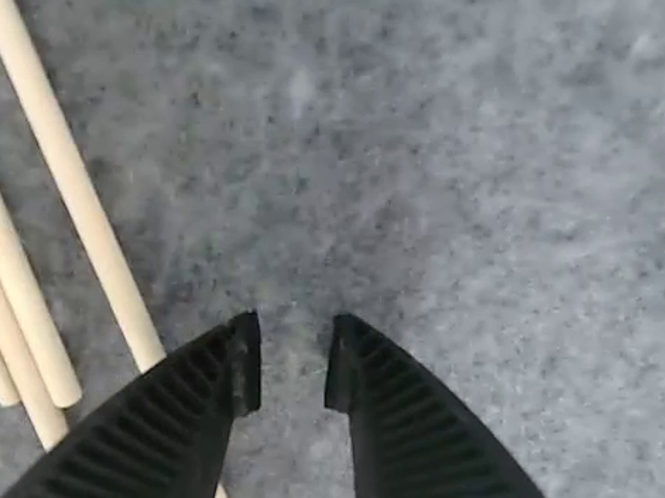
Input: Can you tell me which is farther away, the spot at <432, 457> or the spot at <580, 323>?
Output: The spot at <580, 323>.
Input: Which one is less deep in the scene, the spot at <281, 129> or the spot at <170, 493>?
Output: The spot at <170, 493>.
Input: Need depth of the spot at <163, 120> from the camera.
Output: 11 centimetres.
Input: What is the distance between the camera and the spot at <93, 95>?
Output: 11 centimetres.
